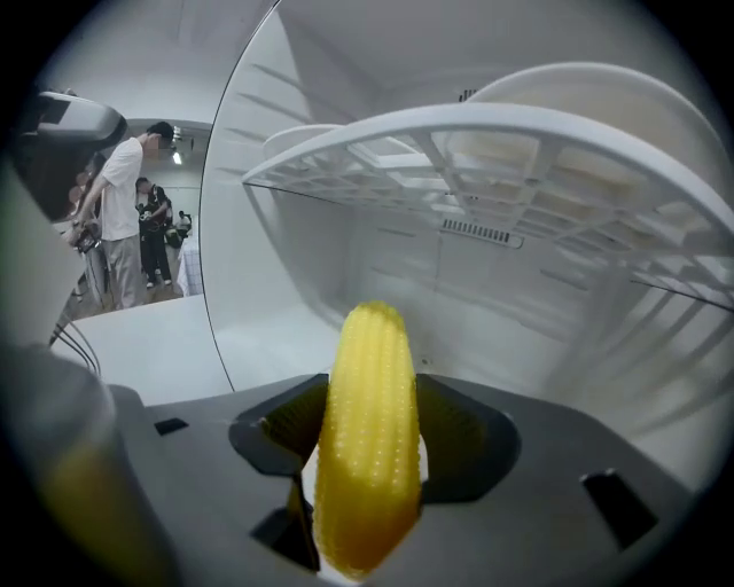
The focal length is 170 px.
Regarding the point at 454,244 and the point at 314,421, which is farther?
the point at 454,244

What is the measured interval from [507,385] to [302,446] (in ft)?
0.697

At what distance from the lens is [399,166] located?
0.229ft

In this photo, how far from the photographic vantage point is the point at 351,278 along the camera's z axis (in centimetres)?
28.4

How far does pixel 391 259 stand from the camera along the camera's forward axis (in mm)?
238

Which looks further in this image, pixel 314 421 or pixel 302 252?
pixel 302 252

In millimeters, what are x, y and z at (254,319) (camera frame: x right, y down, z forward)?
(-139, 33, 182)

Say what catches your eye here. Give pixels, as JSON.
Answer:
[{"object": "yellow corn cob", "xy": [367, 437]}]

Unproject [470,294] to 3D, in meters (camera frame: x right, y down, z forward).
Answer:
(0.113, 0.003, 0.182)

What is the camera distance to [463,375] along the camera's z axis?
0.601ft

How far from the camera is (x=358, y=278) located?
0.905 feet

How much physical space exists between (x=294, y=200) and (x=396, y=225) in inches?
5.28

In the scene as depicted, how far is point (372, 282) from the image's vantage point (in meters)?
0.263

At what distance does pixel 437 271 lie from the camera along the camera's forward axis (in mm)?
203

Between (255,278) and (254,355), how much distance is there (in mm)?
86

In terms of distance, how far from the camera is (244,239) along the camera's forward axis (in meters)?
0.153

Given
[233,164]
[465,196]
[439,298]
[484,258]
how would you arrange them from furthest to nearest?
1. [439,298]
2. [484,258]
3. [233,164]
4. [465,196]

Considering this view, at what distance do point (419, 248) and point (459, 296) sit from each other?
7.7 centimetres
